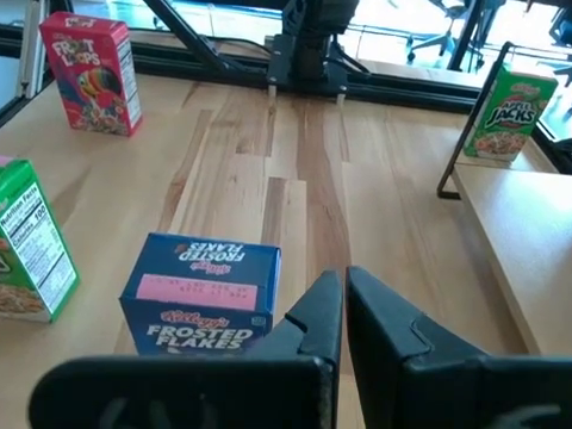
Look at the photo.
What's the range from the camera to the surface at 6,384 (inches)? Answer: 10.3 in.
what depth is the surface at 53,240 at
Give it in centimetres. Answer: About 27.6 cm from the camera.
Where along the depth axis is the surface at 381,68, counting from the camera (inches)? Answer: The surface at 381,68 sits about 26.5 in away.
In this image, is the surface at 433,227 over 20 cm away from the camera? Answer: Yes
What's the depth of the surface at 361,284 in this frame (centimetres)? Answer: Around 8.9 cm.
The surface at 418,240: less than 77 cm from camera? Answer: Yes
